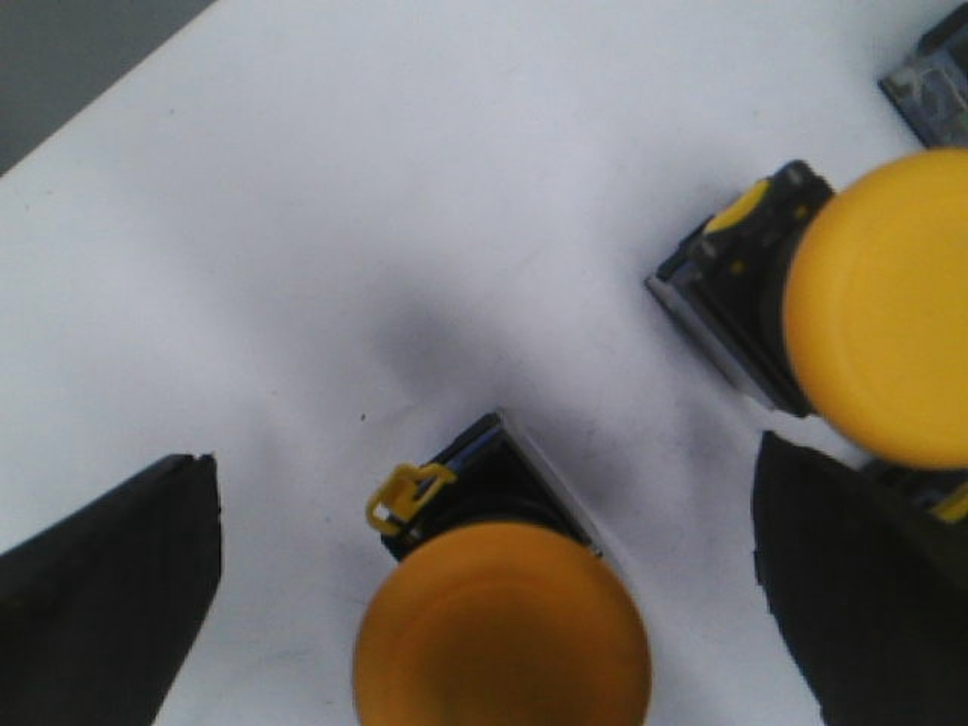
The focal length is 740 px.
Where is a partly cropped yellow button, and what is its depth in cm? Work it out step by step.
Location: (874, 303)
Opposite edges: (875, 171), (875, 452)
Size in pixels = 452 - 171 = 281 px
Actual size: about 3.4 cm
Distance from the camera = focal length * actual size / size in pixels = 740 * 3.4 / 281 = 9.0 cm
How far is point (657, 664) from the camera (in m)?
0.170
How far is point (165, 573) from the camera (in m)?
0.085
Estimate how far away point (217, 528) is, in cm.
9.8
